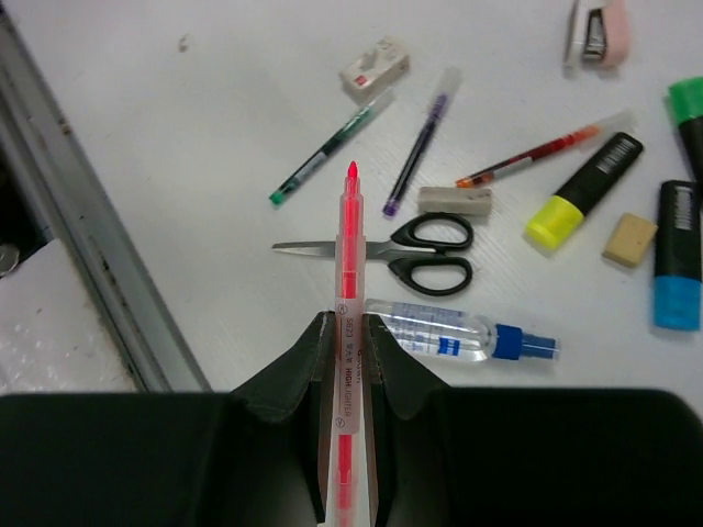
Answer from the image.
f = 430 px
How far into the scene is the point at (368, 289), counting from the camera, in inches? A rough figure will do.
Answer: 13 inches.
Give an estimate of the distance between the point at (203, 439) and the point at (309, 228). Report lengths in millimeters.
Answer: 319 millimeters.
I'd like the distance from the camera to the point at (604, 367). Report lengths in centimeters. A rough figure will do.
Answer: 28 centimeters.
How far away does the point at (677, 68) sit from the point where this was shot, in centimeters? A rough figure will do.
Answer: 33 centimeters.
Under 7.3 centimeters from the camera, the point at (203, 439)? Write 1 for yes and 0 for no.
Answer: 1
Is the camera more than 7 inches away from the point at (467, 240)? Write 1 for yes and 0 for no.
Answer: 1
